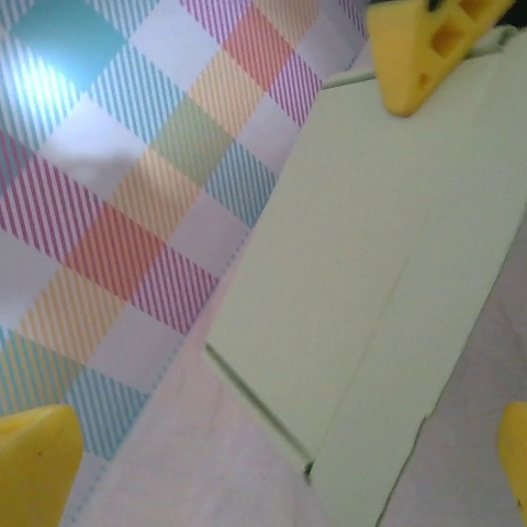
[INFO] the paper box at (387, 227) depth value (centimeters): 14.2
[INFO] L/R of the paper box at (387, 227) w.r.t. gripper: right
[INFO] Up or down in image to aim the gripper at the paper box at (387, 227): up
